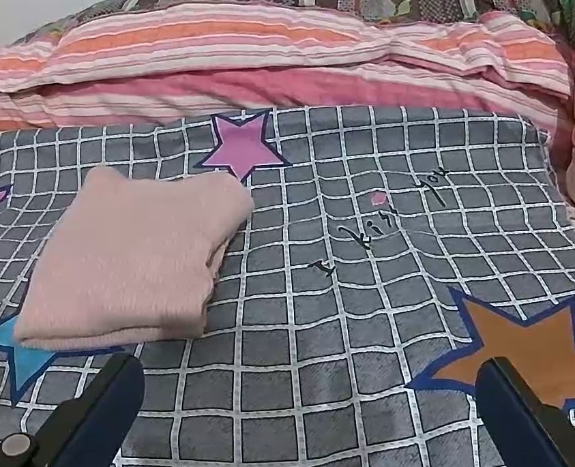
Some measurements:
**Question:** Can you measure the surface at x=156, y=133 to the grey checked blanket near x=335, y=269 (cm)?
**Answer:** About 33.5 centimetres

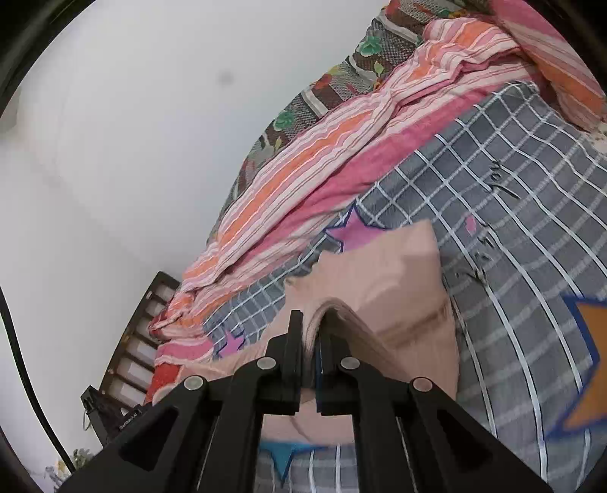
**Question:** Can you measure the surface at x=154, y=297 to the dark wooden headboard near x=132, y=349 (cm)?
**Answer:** About 34.2 centimetres

